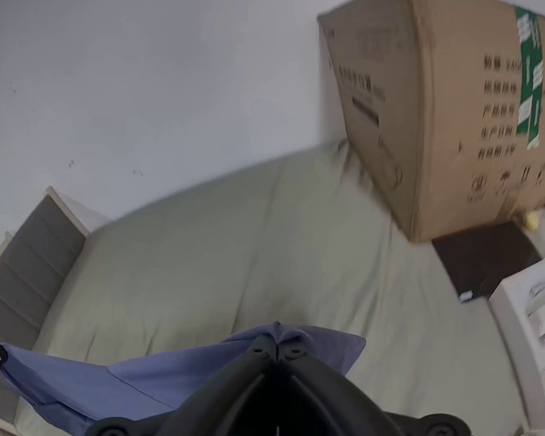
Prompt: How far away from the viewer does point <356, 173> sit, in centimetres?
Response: 72.4 cm.

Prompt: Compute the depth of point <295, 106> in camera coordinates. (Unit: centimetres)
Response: Maybe 85.4 cm.

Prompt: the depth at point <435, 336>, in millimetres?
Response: About 316 mm from the camera.

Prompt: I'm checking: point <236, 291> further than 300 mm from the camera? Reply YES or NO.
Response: YES

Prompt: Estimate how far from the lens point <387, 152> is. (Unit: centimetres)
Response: It's roughly 51.0 cm from the lens.

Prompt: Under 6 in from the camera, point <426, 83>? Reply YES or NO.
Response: NO

